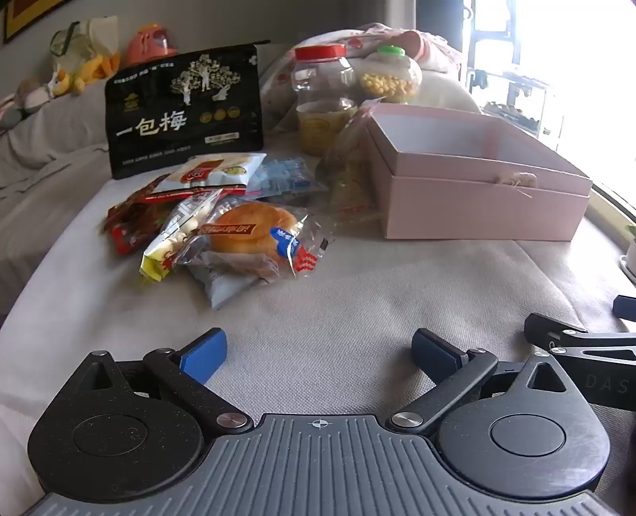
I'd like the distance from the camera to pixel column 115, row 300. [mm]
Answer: 177
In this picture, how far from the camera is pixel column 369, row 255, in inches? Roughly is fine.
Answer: 8
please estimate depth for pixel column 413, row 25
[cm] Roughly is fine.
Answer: 62
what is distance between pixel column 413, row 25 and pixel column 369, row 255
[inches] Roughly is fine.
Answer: 33
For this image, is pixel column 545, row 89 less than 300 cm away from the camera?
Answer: Yes.
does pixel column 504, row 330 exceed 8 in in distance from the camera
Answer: No.
